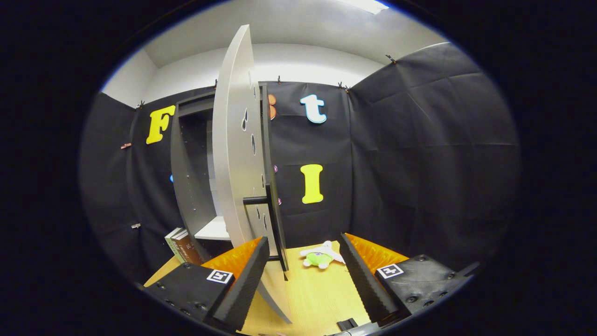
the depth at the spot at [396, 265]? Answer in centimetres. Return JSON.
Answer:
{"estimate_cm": 6.4}
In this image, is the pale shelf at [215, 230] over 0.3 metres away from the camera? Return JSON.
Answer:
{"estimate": true}
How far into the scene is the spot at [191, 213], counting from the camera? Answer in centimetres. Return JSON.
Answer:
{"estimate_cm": 51.3}
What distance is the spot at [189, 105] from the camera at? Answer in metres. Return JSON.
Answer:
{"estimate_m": 0.441}
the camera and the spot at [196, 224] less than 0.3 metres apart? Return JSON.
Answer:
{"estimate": false}
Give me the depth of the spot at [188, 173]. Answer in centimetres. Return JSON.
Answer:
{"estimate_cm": 53.8}
